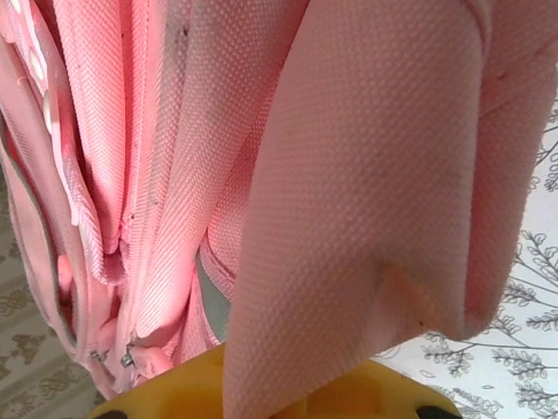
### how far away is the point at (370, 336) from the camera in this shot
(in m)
0.064

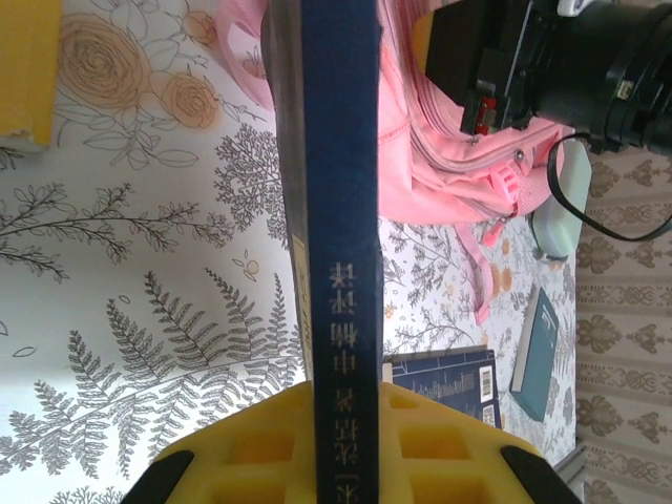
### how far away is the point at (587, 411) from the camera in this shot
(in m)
0.706

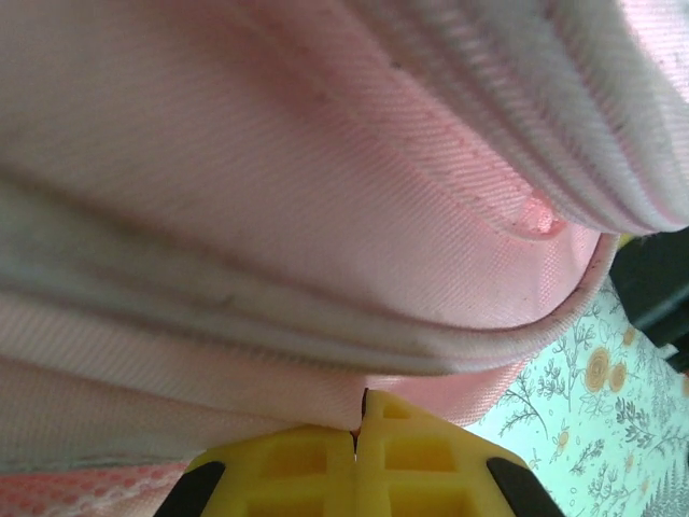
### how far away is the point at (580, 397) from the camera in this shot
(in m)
0.342

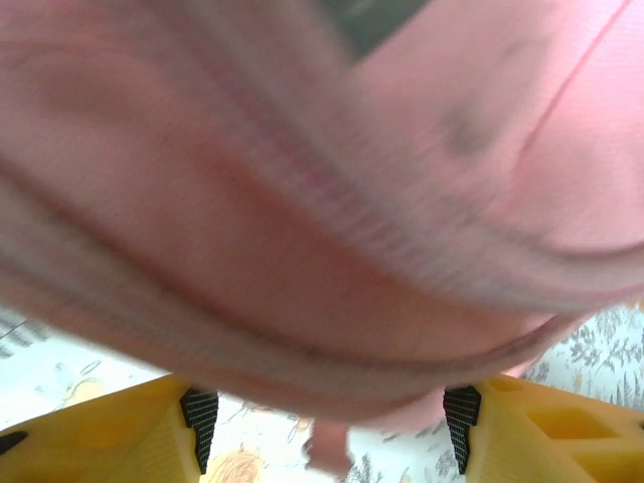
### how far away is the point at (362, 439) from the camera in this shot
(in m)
0.217

